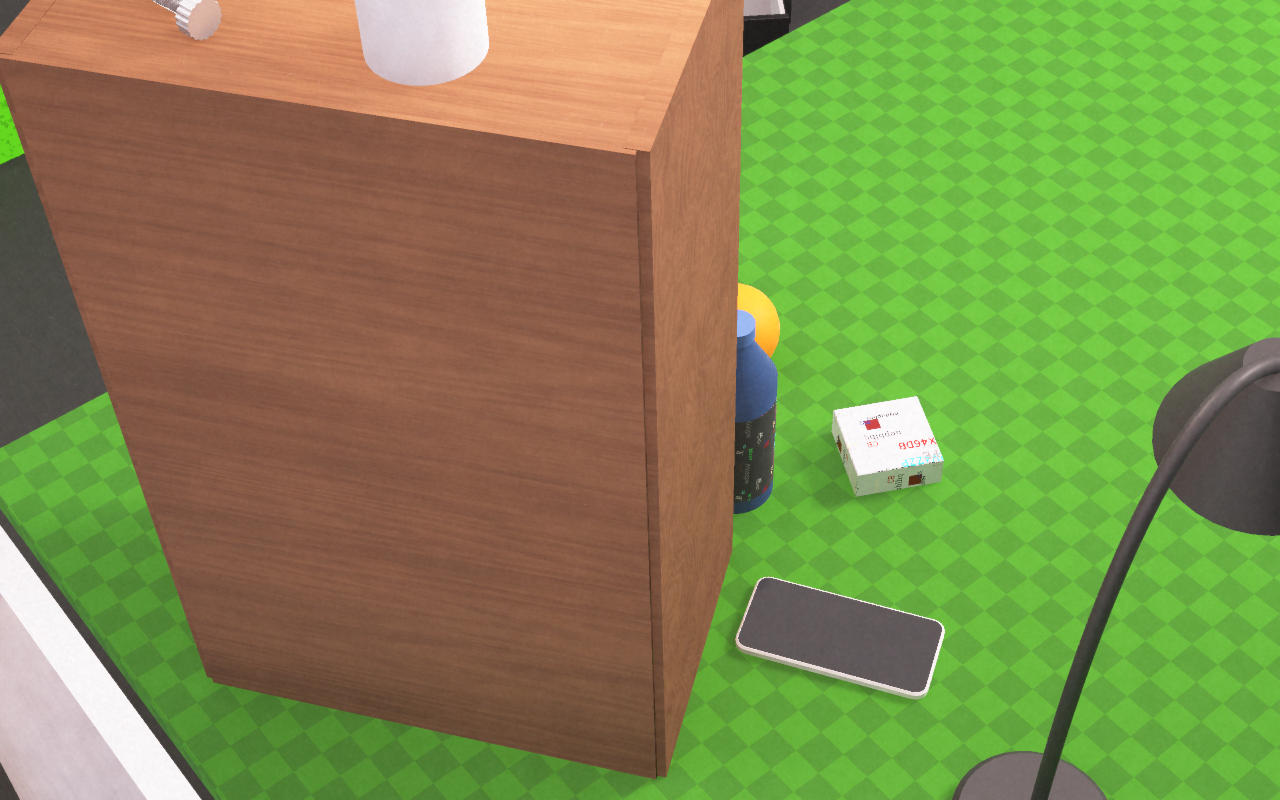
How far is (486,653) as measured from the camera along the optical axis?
130.5cm

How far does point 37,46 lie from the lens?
1.002m

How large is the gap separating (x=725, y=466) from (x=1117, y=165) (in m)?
0.664

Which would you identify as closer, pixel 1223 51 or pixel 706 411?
pixel 706 411

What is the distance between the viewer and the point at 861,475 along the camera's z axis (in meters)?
1.529

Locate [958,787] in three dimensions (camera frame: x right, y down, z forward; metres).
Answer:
(0.232, 0.283, 1.343)

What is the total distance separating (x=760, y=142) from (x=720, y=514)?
22.77 inches

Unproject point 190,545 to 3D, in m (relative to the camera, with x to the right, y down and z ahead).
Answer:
(-0.318, 0.103, 1.303)

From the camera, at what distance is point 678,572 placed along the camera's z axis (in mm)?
1257

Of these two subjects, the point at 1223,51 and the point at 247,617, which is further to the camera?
the point at 1223,51

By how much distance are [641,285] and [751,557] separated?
0.551 metres

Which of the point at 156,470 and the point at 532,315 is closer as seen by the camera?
the point at 532,315

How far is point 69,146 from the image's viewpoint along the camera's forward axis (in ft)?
3.390

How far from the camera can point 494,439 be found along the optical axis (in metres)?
1.125

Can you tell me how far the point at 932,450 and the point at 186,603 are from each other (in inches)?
24.33

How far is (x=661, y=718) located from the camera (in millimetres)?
1313

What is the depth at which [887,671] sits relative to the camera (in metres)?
1.420

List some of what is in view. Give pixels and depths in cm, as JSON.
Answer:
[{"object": "box", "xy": [887, 446], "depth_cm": 154.8}]
